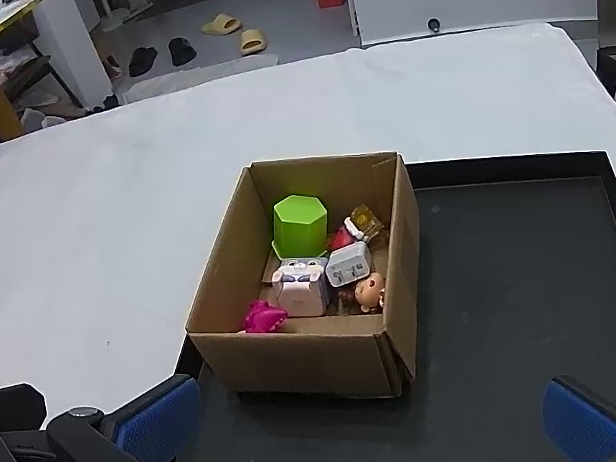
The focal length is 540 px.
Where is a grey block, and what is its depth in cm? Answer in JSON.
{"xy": [349, 270], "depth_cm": 48.3}
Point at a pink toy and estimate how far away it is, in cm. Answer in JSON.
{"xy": [265, 317], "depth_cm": 46.9}
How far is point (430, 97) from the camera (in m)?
0.762
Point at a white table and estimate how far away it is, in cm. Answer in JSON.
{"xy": [18, 237], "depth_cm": 72.6}
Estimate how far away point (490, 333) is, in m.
0.470
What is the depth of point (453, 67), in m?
0.815
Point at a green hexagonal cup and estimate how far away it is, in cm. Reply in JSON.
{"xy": [299, 226], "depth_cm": 50.9}
